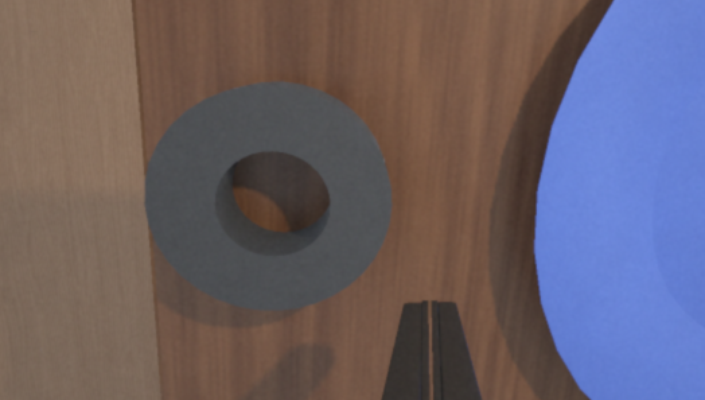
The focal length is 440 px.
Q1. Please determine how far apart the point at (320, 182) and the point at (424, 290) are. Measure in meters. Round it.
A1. Just about 0.06m.

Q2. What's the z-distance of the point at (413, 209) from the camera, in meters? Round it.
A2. About 0.15m.

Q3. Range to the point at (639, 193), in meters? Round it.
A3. Looks like 0.14m.

